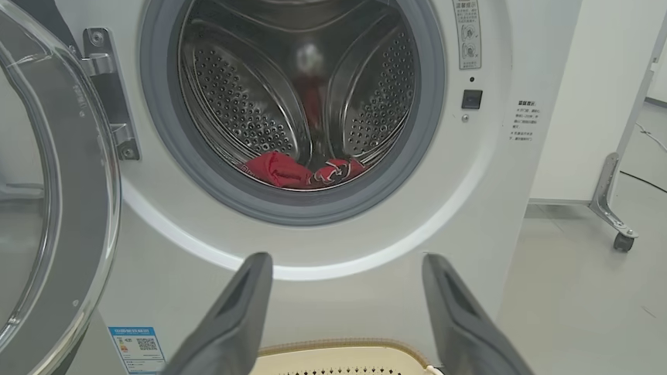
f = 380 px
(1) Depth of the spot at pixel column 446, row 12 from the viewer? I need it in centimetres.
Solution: The distance between the lens and the spot at pixel column 446, row 12 is 37.9 centimetres.
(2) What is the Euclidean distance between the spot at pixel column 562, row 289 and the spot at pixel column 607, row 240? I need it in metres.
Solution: The distance separating the spot at pixel column 562, row 289 and the spot at pixel column 607, row 240 is roughly 0.326 metres.
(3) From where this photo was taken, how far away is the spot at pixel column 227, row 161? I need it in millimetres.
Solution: Along the camera's viewing axis, the spot at pixel column 227, row 161 is 496 millimetres out.
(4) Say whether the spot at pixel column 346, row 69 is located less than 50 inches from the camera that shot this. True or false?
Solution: True.
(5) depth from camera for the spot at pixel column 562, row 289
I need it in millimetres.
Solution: The range from the camera to the spot at pixel column 562, row 289 is 815 millimetres.
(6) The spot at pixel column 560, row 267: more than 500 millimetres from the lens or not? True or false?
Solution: True.
